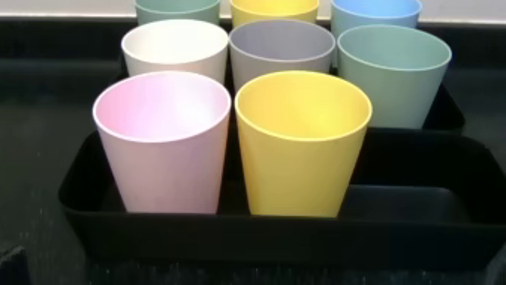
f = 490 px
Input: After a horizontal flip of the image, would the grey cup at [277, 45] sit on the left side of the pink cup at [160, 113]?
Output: yes
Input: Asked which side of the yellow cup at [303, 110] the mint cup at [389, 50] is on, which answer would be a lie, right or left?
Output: left
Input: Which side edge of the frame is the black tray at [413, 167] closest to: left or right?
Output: right
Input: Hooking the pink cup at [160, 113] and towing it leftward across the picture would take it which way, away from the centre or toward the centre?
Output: away from the centre
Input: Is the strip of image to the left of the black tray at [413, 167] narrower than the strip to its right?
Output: no
